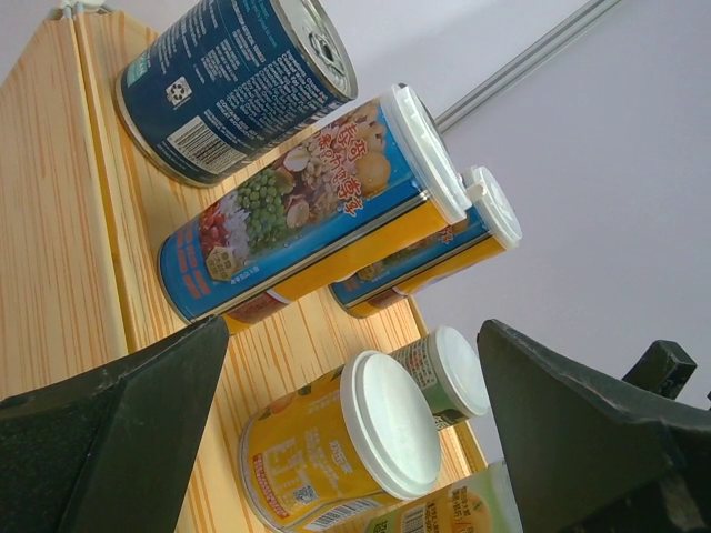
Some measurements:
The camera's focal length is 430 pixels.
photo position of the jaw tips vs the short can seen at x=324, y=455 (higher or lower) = higher
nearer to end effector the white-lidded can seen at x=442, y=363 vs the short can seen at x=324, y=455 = short can
